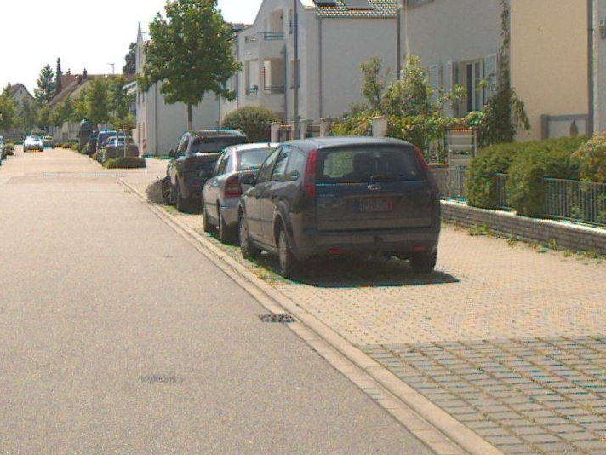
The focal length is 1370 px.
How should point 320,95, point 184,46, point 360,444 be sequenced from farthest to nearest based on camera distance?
1. point 320,95
2. point 184,46
3. point 360,444

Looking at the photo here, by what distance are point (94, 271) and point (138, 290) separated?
2.26 m

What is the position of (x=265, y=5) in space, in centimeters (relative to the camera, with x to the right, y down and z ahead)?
(-216, -1225, 7955)

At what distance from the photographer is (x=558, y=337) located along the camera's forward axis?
439 inches

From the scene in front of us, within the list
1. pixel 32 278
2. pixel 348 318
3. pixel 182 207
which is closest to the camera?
pixel 348 318

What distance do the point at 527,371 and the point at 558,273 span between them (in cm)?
661

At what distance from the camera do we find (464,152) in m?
25.2

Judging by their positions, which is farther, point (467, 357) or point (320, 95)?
point (320, 95)

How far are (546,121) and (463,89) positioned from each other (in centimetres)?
388

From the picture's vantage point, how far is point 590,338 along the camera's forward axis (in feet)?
36.2

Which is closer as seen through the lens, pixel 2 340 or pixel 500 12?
pixel 2 340

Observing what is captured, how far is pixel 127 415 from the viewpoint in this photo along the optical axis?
8.03 m

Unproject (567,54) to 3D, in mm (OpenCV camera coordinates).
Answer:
(5488, -3465, 29560)

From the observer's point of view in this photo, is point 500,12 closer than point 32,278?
No

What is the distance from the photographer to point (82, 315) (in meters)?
12.5

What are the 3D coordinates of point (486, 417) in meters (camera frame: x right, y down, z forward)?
(1.04, 1.03, 8.18)

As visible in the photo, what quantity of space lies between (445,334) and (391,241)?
355 centimetres

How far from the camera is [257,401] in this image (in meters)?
8.58

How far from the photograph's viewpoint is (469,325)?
39.3ft

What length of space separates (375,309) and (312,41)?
5988 cm

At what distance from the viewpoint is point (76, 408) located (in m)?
8.13

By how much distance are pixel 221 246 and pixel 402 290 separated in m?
6.81

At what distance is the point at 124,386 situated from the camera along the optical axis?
8.99 m
